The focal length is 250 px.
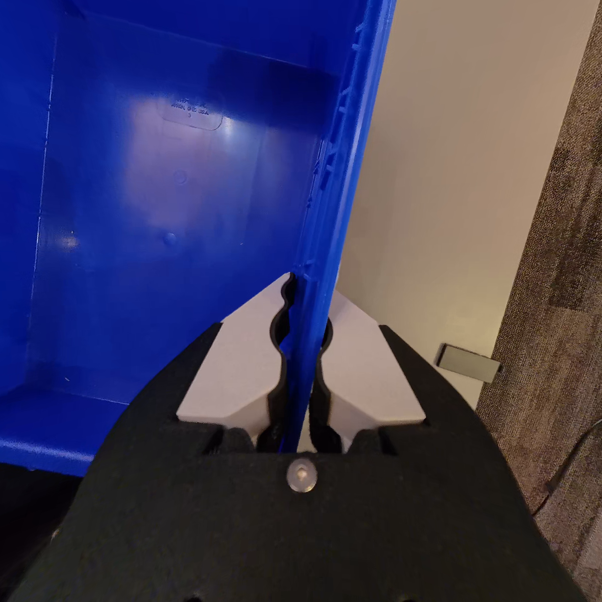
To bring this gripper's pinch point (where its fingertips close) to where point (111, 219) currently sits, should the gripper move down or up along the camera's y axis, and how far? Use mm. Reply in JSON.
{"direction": "up", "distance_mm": 43}

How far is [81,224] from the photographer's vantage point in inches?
7.00

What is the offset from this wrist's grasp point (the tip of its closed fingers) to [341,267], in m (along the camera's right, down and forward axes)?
(0.029, -0.010, 0.035)

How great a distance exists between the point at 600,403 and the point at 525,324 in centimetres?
43.2

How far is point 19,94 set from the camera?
152mm

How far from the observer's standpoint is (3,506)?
0.24 meters

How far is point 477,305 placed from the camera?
0.19 metres

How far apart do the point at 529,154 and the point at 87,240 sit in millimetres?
318

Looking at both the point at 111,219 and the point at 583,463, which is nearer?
the point at 111,219

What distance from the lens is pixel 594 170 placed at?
82.7 cm

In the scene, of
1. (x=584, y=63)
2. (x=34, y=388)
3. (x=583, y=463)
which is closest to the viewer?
(x=34, y=388)

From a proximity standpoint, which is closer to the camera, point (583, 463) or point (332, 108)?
point (332, 108)

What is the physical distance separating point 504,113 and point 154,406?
0.26 metres

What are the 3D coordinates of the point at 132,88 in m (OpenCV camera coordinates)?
(-0.111, -0.140, 0.167)

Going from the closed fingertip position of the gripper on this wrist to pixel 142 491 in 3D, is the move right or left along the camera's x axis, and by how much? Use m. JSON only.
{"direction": "left", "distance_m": 0.030}

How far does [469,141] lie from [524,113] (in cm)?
4.0

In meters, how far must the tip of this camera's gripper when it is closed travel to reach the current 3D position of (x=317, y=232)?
0.04

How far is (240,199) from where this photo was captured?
0.577 ft

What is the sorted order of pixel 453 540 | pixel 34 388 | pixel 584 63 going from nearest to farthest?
pixel 453 540
pixel 34 388
pixel 584 63

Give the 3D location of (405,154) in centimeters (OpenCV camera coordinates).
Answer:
(7.3, -10.3, 17.7)

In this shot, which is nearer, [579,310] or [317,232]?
[317,232]

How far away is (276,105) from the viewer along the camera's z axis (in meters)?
0.17

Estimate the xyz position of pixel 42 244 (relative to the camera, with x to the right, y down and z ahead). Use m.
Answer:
(-0.184, -0.040, 0.180)

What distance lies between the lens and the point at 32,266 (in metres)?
0.18

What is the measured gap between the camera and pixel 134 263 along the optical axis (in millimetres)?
181

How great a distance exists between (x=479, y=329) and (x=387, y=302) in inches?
2.92

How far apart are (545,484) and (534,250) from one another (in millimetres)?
908
